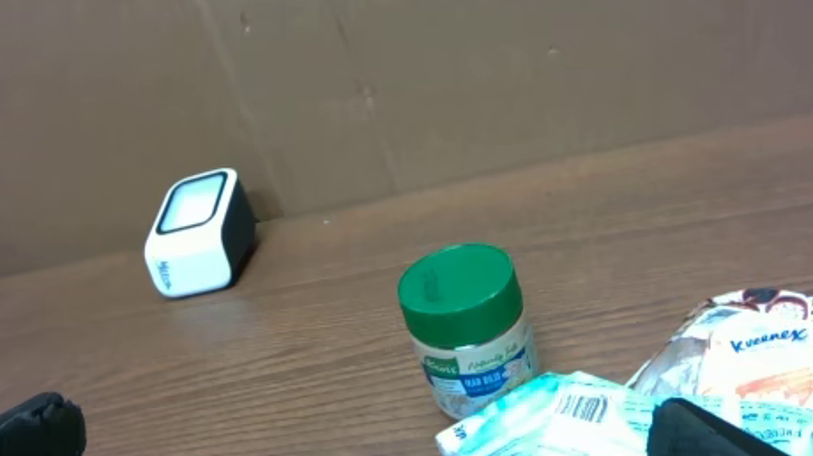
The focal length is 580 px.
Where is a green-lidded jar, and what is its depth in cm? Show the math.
Location: (458, 288)
Endpoints: (416, 346), (523, 308)
Size in the image = sqrt((523 - 416)^2 + (346 - 308)^2) = 114 px
Physical size ≈ 5.9 cm
Depth = focal length * physical size / size in the image = 580 * 5.9 / 114 = 30.0 cm
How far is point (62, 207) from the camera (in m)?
0.789
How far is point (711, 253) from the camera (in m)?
0.383
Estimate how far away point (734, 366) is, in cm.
23.6
